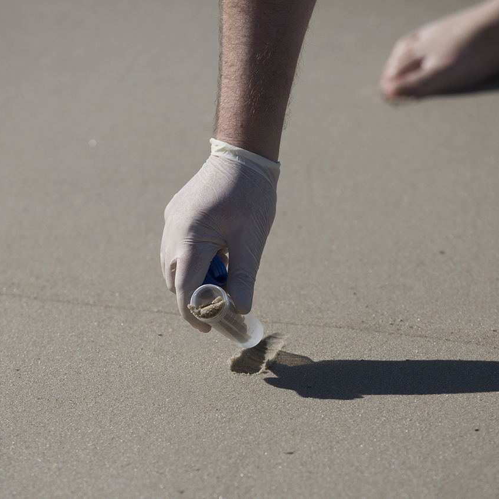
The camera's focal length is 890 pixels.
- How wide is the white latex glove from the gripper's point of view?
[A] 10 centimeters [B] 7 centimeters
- A
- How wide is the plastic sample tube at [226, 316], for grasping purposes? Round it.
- 3 centimeters
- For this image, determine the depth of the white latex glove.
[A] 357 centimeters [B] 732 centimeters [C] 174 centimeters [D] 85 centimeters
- D
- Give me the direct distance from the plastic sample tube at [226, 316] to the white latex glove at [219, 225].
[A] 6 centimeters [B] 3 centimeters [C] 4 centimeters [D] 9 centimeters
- D
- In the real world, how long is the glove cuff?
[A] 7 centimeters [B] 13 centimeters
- A
